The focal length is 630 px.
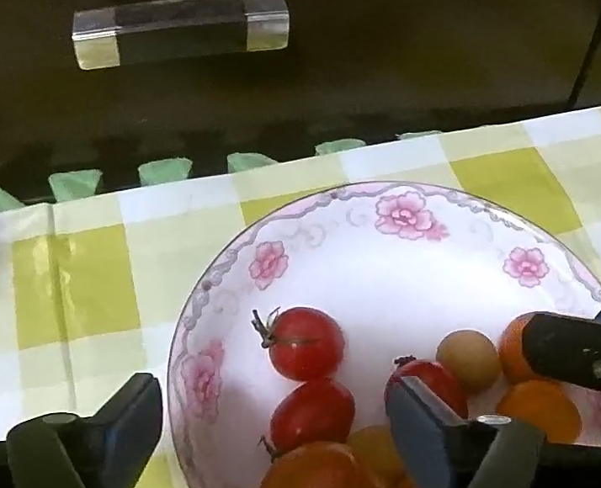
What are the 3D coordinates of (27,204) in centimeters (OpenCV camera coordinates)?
(-14.1, -2.1, 30.5)

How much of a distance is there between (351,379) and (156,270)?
98mm

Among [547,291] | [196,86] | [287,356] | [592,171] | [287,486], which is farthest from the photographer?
[592,171]

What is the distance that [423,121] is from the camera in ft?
1.104

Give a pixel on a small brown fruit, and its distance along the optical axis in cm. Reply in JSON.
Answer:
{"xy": [466, 360], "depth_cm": 23.2}

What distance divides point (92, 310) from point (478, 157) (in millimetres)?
210

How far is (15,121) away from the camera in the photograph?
0.273 m

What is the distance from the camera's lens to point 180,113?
0.295 meters

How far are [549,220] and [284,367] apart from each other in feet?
0.538

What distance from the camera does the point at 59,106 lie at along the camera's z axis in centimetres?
27.4

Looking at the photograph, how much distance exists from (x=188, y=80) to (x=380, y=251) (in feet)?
0.385

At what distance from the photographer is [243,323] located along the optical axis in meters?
0.245

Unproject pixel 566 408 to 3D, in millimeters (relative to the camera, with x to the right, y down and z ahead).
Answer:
(97, 60, 211)

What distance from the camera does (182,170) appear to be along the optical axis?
1.020 feet

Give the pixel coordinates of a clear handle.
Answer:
(181, 30)

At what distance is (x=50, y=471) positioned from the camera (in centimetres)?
8.4

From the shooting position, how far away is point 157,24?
24.0 cm

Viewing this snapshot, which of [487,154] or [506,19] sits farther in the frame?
[487,154]

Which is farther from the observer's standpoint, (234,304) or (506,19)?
(506,19)
